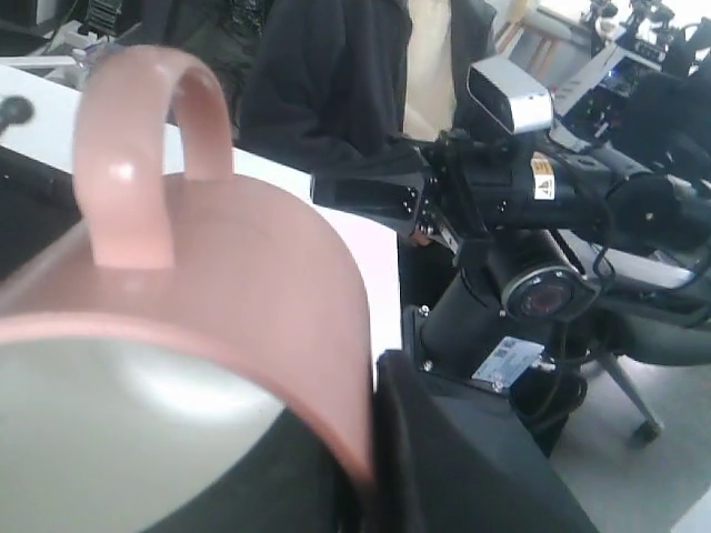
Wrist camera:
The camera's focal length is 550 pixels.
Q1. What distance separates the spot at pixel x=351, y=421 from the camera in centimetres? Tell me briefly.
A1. 8.4 centimetres.

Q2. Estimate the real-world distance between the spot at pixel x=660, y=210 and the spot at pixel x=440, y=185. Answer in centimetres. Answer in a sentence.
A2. My estimate is 18.6 centimetres.

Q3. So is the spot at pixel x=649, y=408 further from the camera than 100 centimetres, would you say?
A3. yes

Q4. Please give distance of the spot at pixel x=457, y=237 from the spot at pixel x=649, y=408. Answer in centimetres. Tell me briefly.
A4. Around 186.5 centimetres, point to point.

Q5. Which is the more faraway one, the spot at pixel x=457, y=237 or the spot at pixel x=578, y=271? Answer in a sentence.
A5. The spot at pixel x=578, y=271 sits farther back.

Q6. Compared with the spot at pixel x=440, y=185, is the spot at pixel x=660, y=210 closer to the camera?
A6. no

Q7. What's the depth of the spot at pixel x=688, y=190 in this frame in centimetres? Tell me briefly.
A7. Somewhere near 42.7 centimetres.

